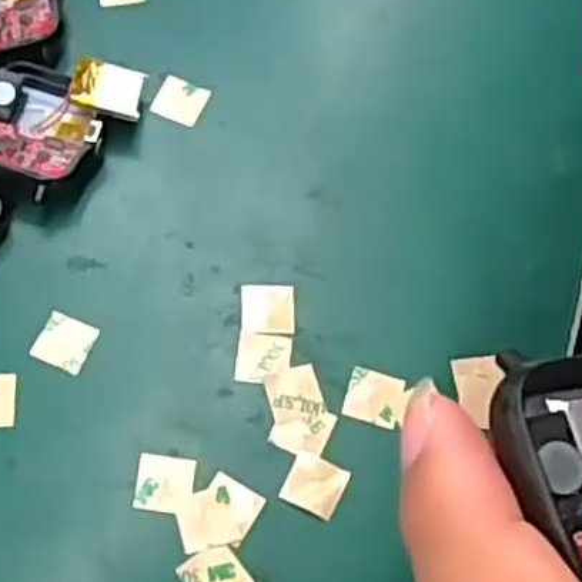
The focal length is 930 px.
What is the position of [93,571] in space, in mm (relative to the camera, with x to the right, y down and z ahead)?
(-52, 74, 239)

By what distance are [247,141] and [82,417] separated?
10.3cm

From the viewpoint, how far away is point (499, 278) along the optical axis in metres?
0.289

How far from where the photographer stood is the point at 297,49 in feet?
1.045

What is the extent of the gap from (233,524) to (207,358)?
4.8 cm

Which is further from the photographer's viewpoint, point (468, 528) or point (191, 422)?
point (191, 422)

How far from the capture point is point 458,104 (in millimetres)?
318

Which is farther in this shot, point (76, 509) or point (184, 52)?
point (184, 52)

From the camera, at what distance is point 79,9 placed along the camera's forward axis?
310 mm

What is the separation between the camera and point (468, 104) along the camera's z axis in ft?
1.044

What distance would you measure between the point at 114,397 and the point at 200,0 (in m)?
0.145

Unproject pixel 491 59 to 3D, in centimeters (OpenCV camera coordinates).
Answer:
(6.7, -7.8, 32.6)

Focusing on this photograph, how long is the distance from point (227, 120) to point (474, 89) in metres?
0.084

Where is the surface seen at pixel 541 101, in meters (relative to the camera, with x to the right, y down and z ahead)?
(0.082, -0.062, 0.321)

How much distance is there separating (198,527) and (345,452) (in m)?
0.046

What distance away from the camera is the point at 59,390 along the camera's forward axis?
10.14 inches

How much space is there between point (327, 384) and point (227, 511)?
0.047 m

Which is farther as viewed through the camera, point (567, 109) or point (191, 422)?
point (567, 109)

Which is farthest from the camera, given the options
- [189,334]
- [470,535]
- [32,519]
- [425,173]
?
[425,173]

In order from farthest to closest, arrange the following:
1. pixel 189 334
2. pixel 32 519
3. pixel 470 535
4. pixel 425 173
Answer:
pixel 425 173 → pixel 189 334 → pixel 32 519 → pixel 470 535

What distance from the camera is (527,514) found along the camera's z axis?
4.83 inches

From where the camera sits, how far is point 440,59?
1.063 ft

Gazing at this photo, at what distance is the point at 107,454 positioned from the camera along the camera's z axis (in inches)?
9.92
